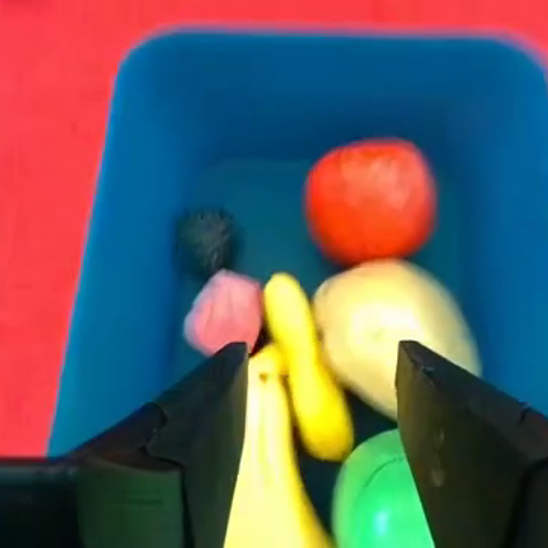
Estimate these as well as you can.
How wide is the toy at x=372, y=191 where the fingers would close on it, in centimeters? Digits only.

4.4

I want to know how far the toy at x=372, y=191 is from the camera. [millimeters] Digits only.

157

